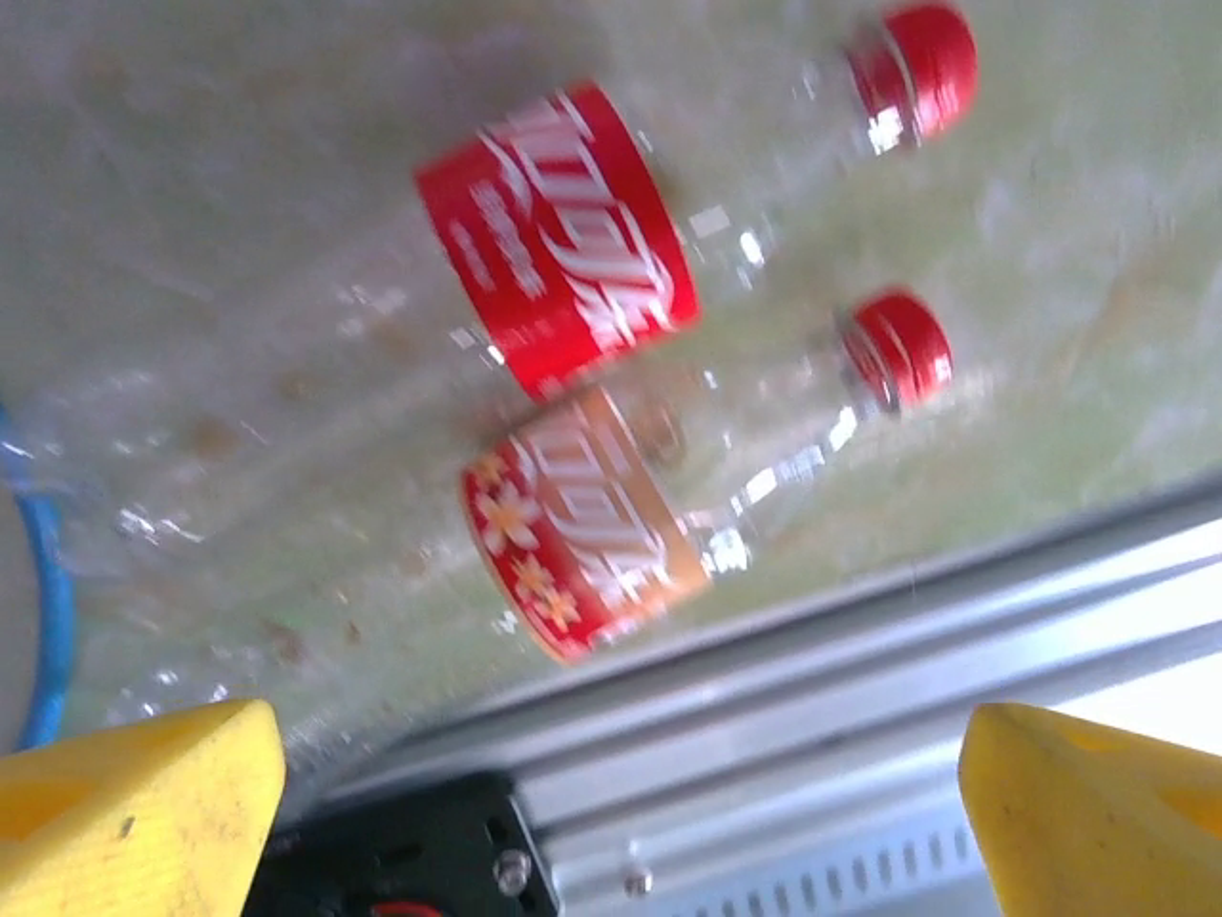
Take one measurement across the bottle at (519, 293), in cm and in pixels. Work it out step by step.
Actual size ≈ 5.6 cm
Opposite edges: (449, 157), (567, 386)
Size in the image = √((567 - 449)² + (386 - 157)²) = 258 px
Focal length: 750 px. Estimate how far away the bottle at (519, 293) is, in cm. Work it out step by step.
Distance = focal length × actual size / size in the image = 750 × 5.6 / 258 = 16.3 cm
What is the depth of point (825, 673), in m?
0.271
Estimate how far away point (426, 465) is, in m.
0.230
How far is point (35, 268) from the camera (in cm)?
20.1
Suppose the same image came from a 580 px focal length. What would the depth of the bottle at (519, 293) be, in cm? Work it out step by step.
Distance = focal length × actual size / size in the image = 580 × 5.6 / 258 = 12.6 cm
